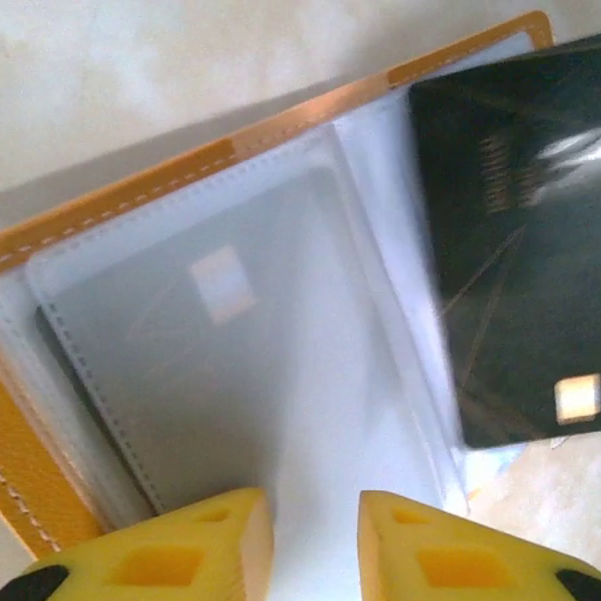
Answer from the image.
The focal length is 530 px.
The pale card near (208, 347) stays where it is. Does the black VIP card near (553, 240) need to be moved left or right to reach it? Left.
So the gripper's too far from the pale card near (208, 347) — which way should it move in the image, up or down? Up.
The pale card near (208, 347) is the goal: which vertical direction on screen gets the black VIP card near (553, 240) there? Down.
